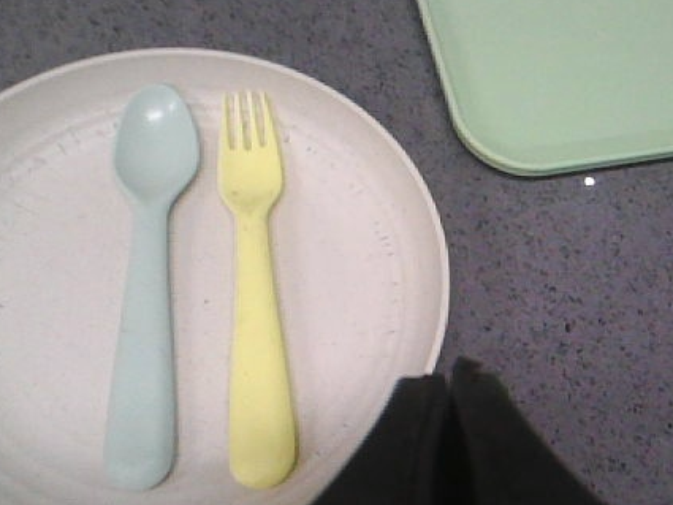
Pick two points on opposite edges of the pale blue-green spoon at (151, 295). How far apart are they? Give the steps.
True span ≈ 15.9 cm
Edge pixels: (145, 489), (159, 85)
Span in the image = sqrt((159 - 145)^2 + (489 - 85)^2) = 404 px
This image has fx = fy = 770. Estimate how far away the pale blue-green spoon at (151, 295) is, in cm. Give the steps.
Depth = focal length * true span / span in the image = 770 * 15.9 / 404 = 30.3 cm
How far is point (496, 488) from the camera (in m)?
0.084
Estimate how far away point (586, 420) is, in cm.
29.5
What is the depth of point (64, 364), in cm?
28.0
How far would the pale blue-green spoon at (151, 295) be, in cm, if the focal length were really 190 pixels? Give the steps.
Depth = focal length * true span / span in the image = 190 * 15.9 / 404 = 7.5 cm
